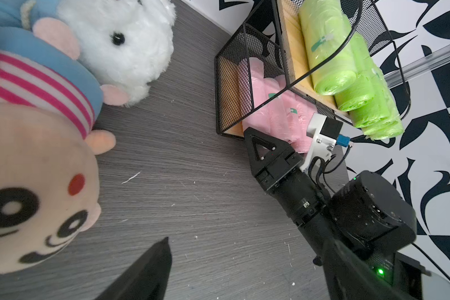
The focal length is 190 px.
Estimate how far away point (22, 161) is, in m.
0.112
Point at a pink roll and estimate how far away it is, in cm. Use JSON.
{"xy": [258, 120], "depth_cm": 33.9}
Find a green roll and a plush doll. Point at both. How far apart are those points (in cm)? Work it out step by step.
Green roll: pixel (325, 24), depth ≈ 25.0 cm
Plush doll: pixel (36, 98), depth ≈ 13.8 cm
Gap in the image plane ≈ 28.7 cm
Depth gap = 25.0 − 13.8 = 11.2 cm
Total distance = √(gap in the image plane² + depth gap²) = √(28.7² + 11.2²) = 30.8 cm
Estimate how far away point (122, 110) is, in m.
0.244
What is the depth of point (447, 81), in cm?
58.4
